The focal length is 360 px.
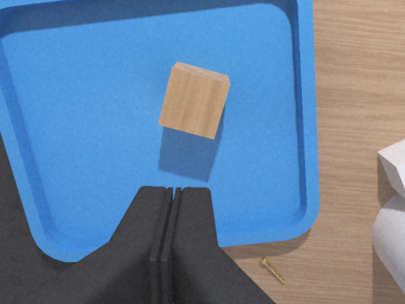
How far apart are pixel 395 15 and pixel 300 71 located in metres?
0.065

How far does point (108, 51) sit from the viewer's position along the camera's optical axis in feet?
0.689

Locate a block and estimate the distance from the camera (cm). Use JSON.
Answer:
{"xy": [193, 100], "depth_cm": 18.7}

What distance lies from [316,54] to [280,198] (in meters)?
0.094

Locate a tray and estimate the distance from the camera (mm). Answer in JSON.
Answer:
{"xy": [110, 88], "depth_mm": 217}

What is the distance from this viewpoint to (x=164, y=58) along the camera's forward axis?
0.210m

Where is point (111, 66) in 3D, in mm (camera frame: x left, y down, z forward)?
(53, -51, 213)

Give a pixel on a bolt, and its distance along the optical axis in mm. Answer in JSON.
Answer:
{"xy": [271, 269], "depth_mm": 257}

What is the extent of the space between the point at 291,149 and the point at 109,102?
0.115 metres

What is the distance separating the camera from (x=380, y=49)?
0.207m

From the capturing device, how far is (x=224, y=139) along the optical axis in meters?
0.226

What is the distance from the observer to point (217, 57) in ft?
0.686

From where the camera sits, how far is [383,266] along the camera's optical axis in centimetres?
25.8

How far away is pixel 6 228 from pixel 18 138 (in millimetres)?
75

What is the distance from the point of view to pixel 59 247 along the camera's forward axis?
0.243 m

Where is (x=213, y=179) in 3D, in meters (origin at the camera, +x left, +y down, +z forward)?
(-0.008, 0.018, 0.236)

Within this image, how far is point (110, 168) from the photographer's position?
0.235 metres
